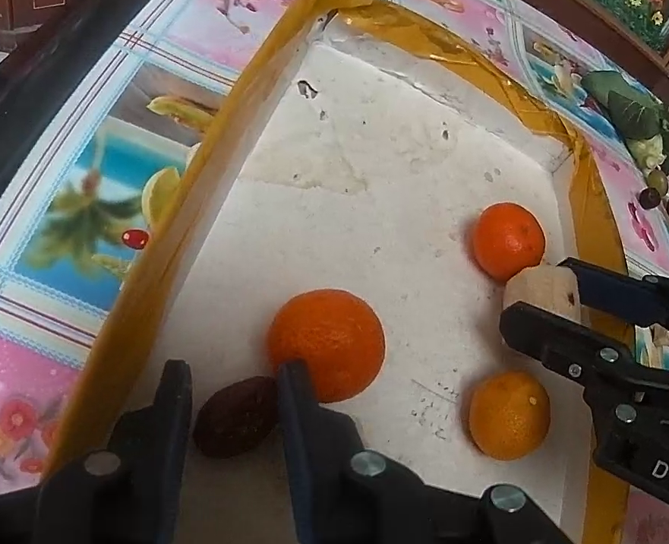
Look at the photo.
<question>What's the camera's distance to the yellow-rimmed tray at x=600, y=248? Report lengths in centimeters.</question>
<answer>22.1 cm</answer>
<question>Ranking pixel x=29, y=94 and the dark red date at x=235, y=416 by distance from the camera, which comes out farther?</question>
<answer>Pixel x=29, y=94</answer>
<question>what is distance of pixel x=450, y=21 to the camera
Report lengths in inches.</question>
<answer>14.9 in</answer>
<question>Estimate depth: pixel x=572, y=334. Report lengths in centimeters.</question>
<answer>14.9 cm</answer>
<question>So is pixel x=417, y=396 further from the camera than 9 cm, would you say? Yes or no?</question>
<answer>Yes</answer>
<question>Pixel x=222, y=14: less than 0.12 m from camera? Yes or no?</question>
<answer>No</answer>
